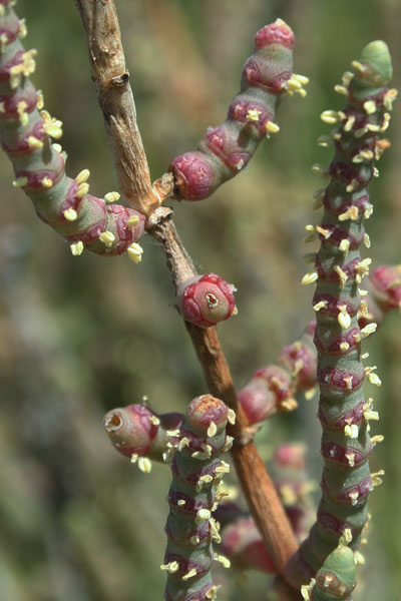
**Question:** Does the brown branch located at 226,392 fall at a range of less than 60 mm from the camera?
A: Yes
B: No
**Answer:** B: No

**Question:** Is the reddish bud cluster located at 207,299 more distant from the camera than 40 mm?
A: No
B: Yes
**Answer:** B: Yes

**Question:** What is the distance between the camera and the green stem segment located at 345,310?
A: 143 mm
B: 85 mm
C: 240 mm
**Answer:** B: 85 mm

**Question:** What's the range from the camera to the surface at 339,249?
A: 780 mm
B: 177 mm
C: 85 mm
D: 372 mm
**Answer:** C: 85 mm

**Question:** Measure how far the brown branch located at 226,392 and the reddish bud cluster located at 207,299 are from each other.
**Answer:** 10 mm

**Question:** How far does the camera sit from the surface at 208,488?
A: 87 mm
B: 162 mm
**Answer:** A: 87 mm

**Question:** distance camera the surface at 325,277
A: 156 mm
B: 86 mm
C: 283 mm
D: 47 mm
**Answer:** B: 86 mm

